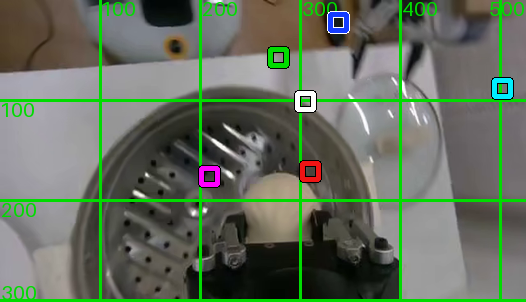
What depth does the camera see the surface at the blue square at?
Maybe 1.41 m.
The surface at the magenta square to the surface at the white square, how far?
Looks like 0.29 m.
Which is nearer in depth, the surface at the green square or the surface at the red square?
Should be the surface at the red square.
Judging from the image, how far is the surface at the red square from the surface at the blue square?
About 1.32 m, straight-line.
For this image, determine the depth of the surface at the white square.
Approximately 0.53 m.
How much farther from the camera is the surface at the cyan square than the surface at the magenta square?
I'd say 0.42 m.
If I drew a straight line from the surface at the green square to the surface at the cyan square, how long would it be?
Just about 0.67 m.
